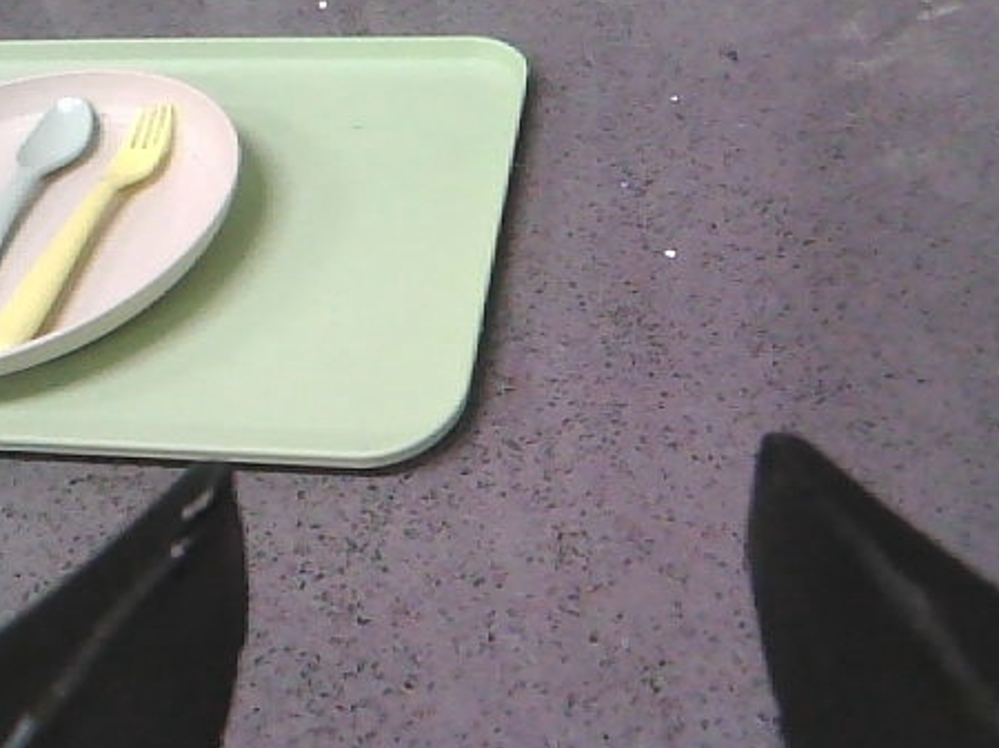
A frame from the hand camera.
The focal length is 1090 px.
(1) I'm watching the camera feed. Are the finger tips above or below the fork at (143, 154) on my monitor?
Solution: Below.
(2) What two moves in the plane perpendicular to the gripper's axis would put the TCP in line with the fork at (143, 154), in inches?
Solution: 6.6 in to the left; 3.1 in down.
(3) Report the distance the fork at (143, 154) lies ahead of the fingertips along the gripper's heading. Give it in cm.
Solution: 40.0 cm.
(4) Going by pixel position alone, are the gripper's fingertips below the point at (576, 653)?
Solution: No.
